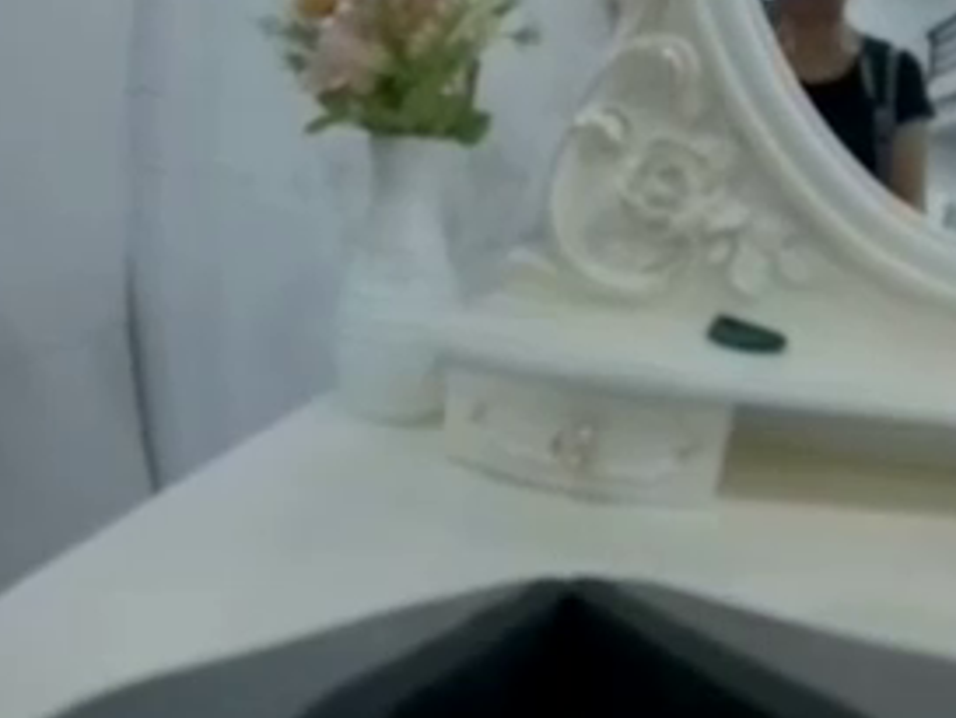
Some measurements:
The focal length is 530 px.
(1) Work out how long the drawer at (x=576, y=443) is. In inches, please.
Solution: 6.6 inches
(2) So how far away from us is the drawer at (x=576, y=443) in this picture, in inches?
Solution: 11.4 inches
